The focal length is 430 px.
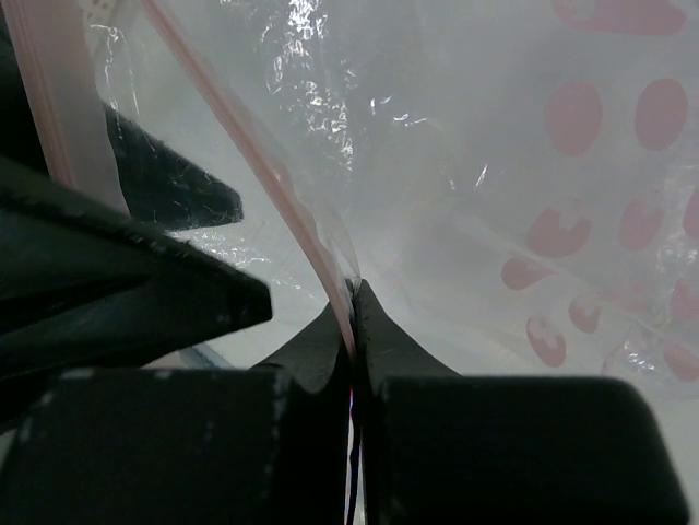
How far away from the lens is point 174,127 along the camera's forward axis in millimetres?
364

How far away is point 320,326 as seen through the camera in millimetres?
107

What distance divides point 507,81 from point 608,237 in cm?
12.7

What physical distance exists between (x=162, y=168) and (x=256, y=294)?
72mm

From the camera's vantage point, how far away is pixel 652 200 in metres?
0.281

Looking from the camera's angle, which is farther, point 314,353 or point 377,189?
point 377,189

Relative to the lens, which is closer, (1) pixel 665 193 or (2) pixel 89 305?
(2) pixel 89 305

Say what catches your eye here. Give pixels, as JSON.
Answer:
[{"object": "clear crinkly bag", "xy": [459, 197]}]

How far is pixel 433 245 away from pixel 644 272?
0.144 metres

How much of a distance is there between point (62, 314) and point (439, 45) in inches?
11.32

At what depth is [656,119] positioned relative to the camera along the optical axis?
0.901ft

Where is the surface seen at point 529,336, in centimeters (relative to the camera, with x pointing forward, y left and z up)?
(30.8, -12.6, -5.2)

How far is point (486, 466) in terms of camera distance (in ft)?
0.100

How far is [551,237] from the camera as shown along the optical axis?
297 millimetres

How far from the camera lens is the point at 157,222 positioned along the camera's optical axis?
16.6 cm

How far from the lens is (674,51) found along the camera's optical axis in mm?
268

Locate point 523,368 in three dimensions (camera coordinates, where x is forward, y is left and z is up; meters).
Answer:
(0.311, -0.124, -0.075)

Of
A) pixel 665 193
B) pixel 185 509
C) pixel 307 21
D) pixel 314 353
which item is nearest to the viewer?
pixel 185 509
